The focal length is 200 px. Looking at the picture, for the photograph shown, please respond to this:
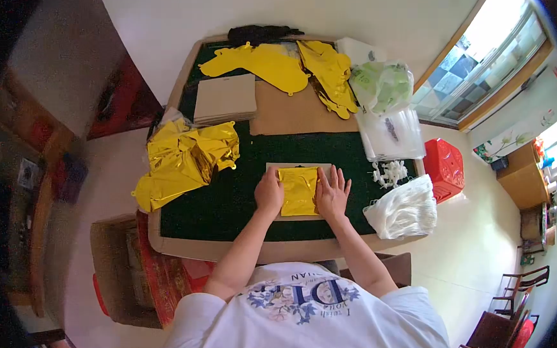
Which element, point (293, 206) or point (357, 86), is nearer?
point (293, 206)

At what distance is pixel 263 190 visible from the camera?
47.0 centimetres

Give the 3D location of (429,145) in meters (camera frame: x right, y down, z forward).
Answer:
(0.933, -0.183, 0.942)

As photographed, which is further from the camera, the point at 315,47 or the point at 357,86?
the point at 315,47

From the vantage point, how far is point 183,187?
0.521 metres

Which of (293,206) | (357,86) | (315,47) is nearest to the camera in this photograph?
(293,206)

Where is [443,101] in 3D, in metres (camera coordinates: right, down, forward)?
(1.746, -0.787, 1.438)

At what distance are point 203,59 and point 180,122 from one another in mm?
363

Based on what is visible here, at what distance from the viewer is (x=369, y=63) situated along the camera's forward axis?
628mm

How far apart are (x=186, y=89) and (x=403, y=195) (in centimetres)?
84.9

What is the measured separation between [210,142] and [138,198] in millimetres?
284

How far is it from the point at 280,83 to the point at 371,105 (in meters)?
0.326

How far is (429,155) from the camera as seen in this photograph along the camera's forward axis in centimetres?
93.6

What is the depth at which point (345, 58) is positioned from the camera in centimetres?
72.0

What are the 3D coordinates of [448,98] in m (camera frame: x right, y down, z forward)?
(1.749, -0.798, 1.343)

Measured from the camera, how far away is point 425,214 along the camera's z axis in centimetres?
51.0

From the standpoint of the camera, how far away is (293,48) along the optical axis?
733 millimetres

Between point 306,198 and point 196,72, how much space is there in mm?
659

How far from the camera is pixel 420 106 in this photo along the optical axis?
154.3 cm

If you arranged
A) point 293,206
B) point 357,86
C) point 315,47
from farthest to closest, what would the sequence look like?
point 315,47
point 357,86
point 293,206

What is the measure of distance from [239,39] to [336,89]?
0.504 meters

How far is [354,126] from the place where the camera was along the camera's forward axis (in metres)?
0.631
